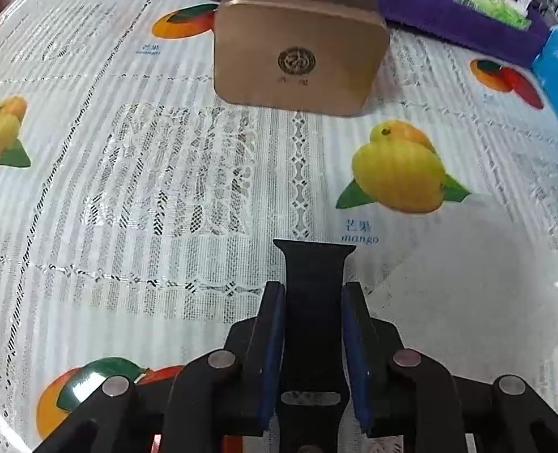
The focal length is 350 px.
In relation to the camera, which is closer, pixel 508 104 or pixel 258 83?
pixel 258 83

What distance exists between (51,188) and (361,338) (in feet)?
0.49

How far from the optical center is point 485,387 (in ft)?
0.22

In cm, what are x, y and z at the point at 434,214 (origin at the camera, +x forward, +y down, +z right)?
(16.1, -0.5, 7.7)

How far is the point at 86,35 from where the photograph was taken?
19.7cm

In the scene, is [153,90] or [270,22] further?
[153,90]

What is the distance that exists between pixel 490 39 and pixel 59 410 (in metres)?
0.38

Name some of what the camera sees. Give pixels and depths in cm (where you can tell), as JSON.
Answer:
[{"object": "bronze box", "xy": [301, 37], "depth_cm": 13.9}, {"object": "purple towel", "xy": [459, 3]}]

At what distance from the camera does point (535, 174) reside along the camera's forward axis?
0.612 ft

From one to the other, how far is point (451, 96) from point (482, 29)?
0.09 m

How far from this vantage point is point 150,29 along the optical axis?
203 millimetres

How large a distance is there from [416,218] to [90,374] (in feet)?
0.52

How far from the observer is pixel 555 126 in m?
0.22

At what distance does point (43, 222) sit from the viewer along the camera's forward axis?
135 mm

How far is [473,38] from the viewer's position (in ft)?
0.76

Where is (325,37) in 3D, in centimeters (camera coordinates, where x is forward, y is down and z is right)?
(13.9, -8.4, 1.9)

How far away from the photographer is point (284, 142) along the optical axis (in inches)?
6.72

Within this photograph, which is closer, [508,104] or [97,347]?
[97,347]
